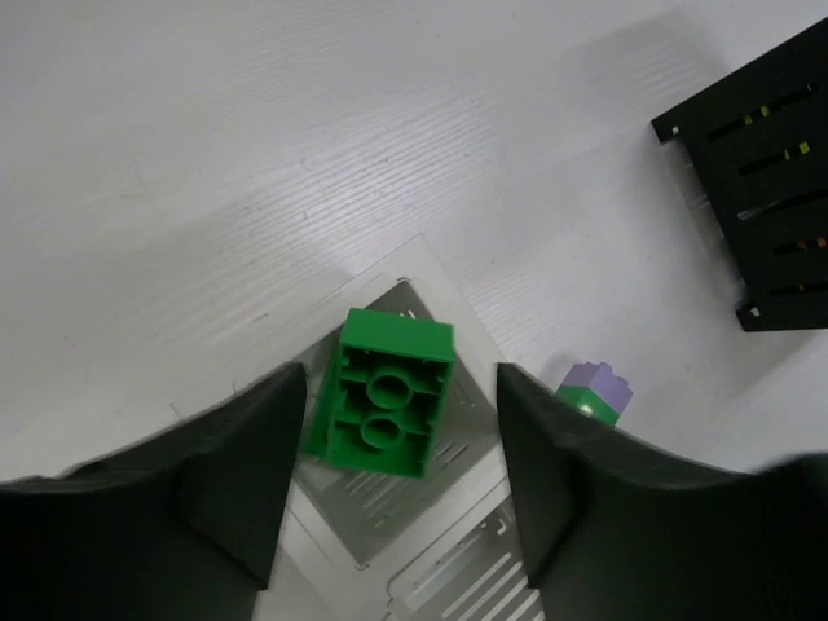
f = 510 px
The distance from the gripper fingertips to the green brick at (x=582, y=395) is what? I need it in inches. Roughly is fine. about 8 inches
